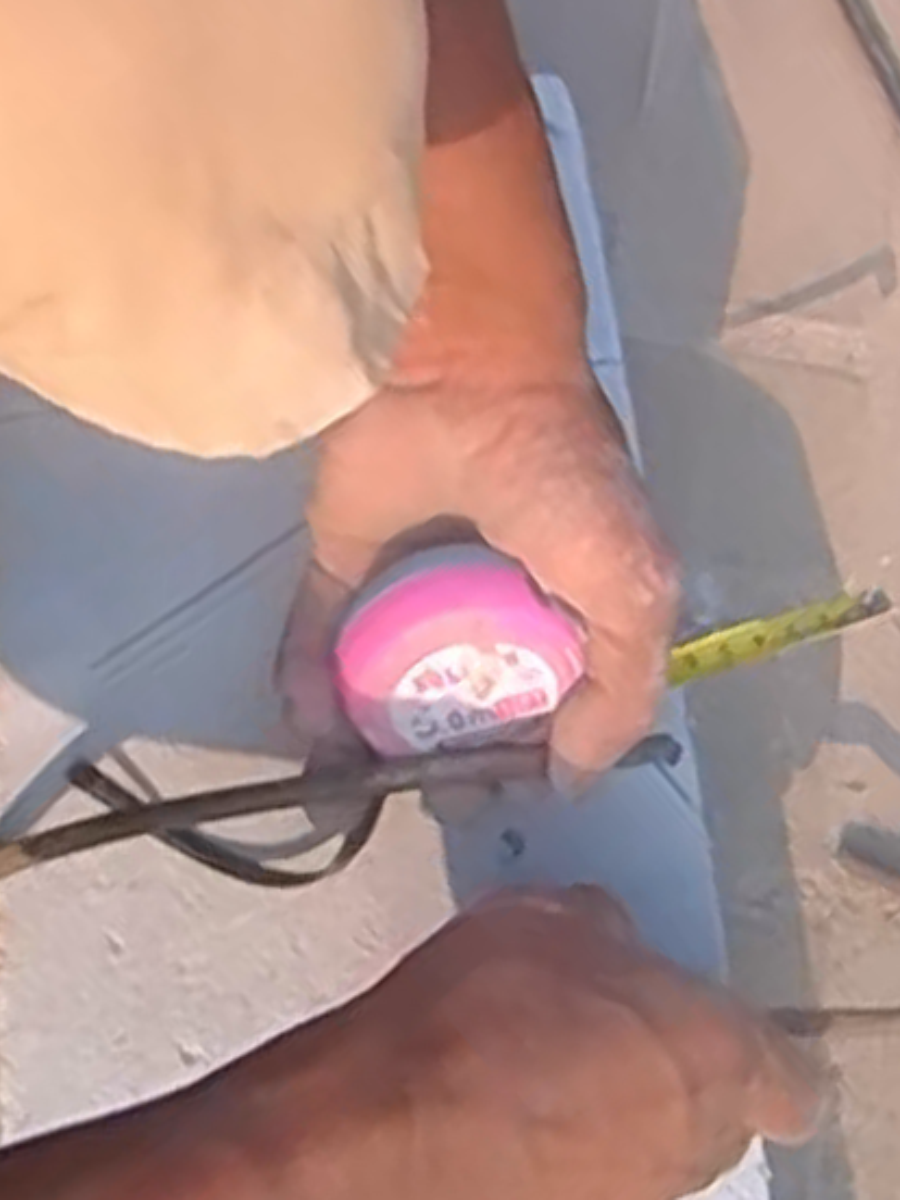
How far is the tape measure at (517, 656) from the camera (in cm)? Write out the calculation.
Edge pixels: (338, 700), (883, 591)
True size ~ 15.2 cm
Size in pixels = sqrt((883 - 338)**2 + (700 - 591)**2) = 556 px
Focal length ~ 1580 px
Distance from the camera = focal length * true size / size in pixels = 1580 * 15.2 / 556 = 43.2 cm
